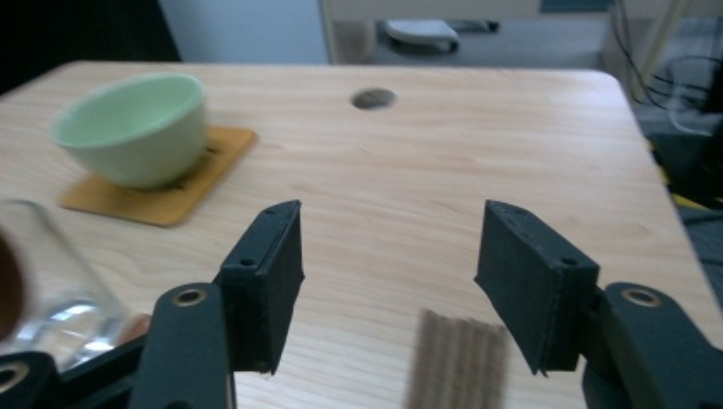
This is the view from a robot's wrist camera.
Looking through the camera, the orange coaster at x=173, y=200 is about 31.3 cm away.
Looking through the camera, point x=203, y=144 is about 33.0 cm away.
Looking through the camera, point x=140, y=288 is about 25.3 cm away.
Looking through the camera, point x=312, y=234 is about 27.2 cm away.
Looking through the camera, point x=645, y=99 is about 133.6 cm away.
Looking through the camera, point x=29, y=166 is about 38.9 cm away.
